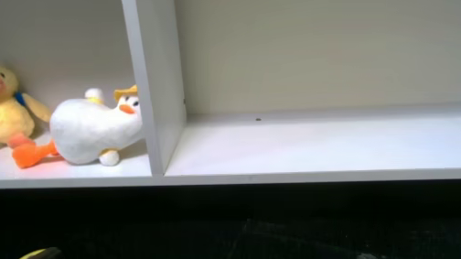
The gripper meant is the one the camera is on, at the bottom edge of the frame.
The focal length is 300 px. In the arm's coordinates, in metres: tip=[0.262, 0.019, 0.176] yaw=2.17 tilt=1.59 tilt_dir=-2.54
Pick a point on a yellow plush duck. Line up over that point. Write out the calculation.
Yellow plush duck: at (5, 118)
Where the gripper would land: below the image
Gap right in the image ≈ -0.289 m
Gap up in the image ≈ 0.310 m
Image right, in the arm's axes = (cos(yaw), sin(yaw)) = (cos(2.17), sin(2.17)) = (-0.564, 0.826)
Image up, in the arm's axes = (-sin(yaw), cos(yaw)) = (-0.826, -0.564)
Move = gap right × image right + gap up × image up = -0.289 × (-0.564, 0.826) + 0.310 × (-0.826, -0.564) = (-0.093, -0.414) m
Goal = tip + move = (0.262, 0.019) + (-0.093, -0.414) = (0.169, -0.395) m
Distance to move = √((-0.093)² + (-0.414)²) = 0.424 m
Lined up already (within 0.02 m)? 0.424 ≥ 0.02, so no
